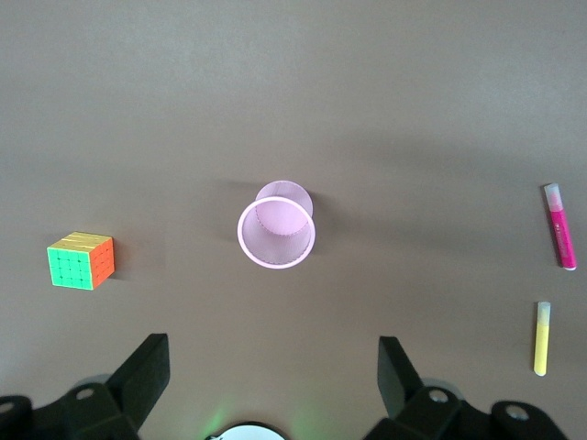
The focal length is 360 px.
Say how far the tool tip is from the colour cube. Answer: 42.2cm
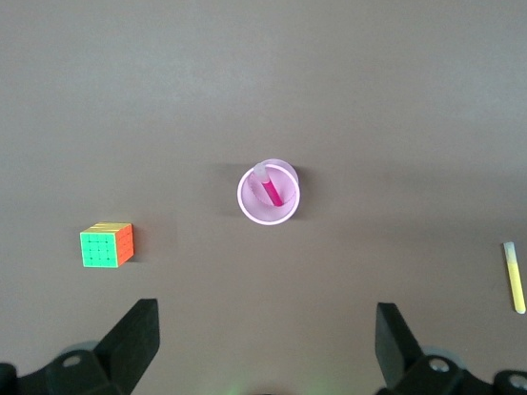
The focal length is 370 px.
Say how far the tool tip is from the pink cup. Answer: 42.8cm
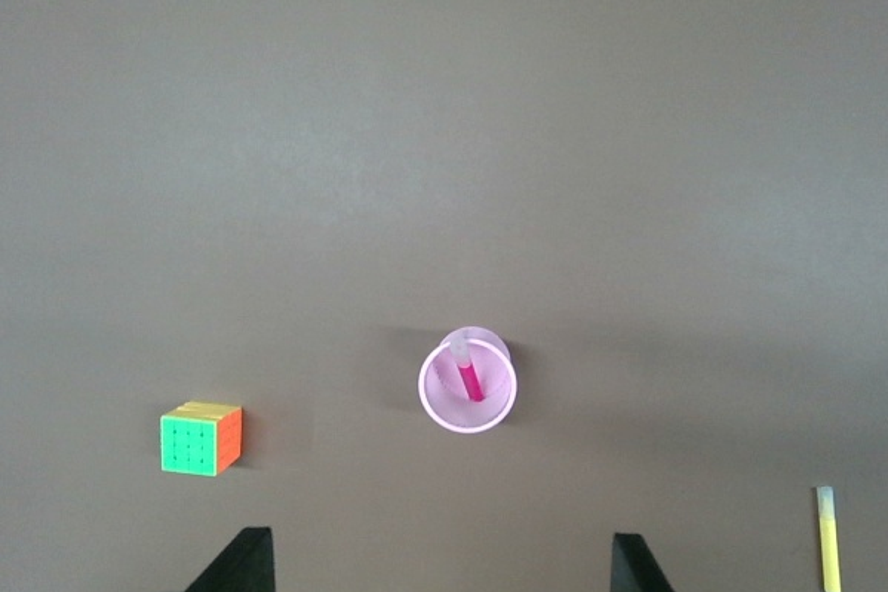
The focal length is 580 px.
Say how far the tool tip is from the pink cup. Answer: 42.8cm
